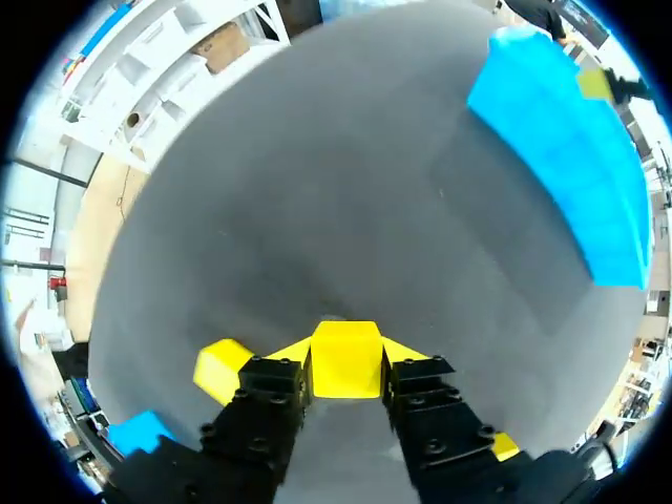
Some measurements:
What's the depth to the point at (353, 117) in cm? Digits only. 13.7
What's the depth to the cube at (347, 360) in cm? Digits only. 9.2
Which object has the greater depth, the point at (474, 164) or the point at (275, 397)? point at (474, 164)
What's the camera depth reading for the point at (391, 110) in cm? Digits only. 13.6
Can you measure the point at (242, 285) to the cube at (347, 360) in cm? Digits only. 8.7
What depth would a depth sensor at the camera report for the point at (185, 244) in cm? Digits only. 14.0
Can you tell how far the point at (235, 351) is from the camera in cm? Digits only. 12.2
